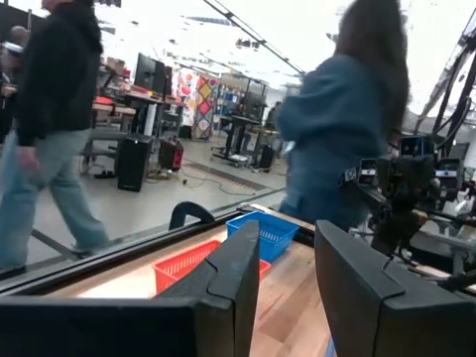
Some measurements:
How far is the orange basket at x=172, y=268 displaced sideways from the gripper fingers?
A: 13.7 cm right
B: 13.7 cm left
B
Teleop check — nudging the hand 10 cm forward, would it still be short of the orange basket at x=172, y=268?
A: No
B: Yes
B
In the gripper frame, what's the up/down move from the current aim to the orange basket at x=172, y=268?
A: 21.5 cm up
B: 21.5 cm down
B
